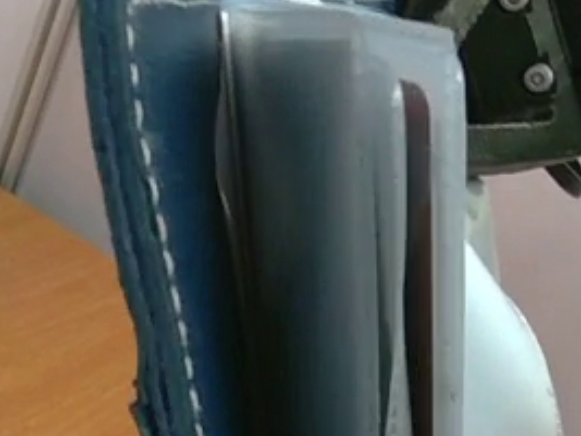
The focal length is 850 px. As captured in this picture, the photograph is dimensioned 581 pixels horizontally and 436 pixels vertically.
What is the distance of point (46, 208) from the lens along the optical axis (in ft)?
3.090

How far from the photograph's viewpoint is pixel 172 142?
0.072 meters

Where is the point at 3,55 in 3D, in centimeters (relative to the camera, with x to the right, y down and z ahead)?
(-28.9, -16.3, 85.7)

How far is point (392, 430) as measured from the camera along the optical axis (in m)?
0.093

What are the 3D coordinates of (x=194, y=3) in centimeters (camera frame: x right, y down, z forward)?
(-0.9, -1.9, 7.7)

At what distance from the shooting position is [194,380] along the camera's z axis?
74mm

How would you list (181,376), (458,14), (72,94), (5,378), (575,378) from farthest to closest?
(72,94) → (575,378) → (5,378) → (458,14) → (181,376)

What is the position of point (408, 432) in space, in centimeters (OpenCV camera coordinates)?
(1.4, 2.6, 10.4)

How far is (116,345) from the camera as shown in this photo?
28.89 inches

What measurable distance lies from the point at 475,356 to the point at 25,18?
79.1 centimetres

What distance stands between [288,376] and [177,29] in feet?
0.113

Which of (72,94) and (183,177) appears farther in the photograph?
(72,94)

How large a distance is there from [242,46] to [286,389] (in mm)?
33

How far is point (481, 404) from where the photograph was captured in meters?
0.167

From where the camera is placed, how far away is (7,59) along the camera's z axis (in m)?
0.868

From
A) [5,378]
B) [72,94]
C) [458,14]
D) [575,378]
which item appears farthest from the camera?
[72,94]

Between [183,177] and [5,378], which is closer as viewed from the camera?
[183,177]

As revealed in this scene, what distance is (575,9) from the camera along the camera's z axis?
0.729 ft

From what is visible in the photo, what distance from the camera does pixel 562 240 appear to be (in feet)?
2.502

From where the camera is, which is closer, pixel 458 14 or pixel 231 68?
pixel 231 68
